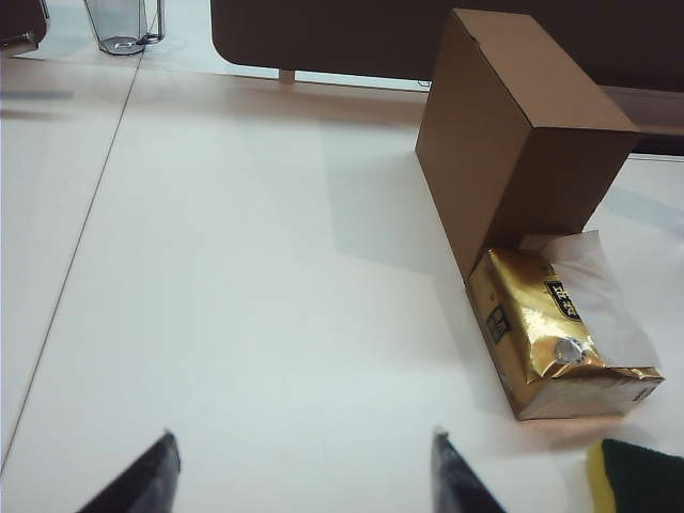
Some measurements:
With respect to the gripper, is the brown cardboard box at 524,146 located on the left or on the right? right
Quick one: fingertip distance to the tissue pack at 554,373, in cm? 29.9cm
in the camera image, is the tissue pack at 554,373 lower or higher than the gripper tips higher
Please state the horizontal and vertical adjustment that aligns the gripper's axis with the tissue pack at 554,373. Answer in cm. right by 15.2cm, down by 16.1cm
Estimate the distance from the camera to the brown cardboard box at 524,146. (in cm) 36.7cm
